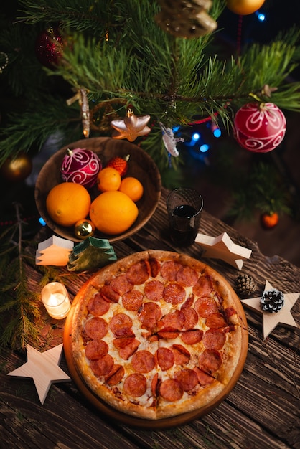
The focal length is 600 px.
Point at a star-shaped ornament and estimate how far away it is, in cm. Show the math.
Location: (42, 369)
Edge pixels: (16, 376), (62, 345)
Size in the image = √((62 - 16)² + (376 - 345)²) = 55 px
True size ≈ 9.4 cm
Distance from the camera = focal length × true size / size in the image = 600 × 9.4 / 55 = 102.5 cm
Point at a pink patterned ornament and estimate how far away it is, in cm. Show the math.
Location: (259, 127)
Edge pixels: (233, 129), (286, 125)
Size in the image = √((286 - 233)² + (129 - 125)²) = 53 px
True size ≈ 7.9 cm
Distance from the camera = focal length × true size / size in the image = 600 × 7.9 / 53 = 89.4 cm
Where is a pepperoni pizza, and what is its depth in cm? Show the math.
Location: (156, 335)
Edge pixels: (72, 339), (244, 329)
Size in the image = √((244 - 72)² + (339 - 329)²) = 172 px
True size ≈ 29.6 cm
Distance from the camera = focal length × true size / size in the image = 600 × 29.6 / 172 = 103.3 cm
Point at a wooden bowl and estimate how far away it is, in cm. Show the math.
Location: (105, 154)
Edge pixels: (36, 188), (159, 177)
Size in the image = √((159 - 36)² + (188 - 177)²) = 123 px
True size ≈ 23.5 cm
Distance from the camera = focal length × true size / size in the image = 600 × 23.5 / 123 = 114.6 cm
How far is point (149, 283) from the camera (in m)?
1.081
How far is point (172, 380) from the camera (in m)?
0.992
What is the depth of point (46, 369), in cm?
101.6
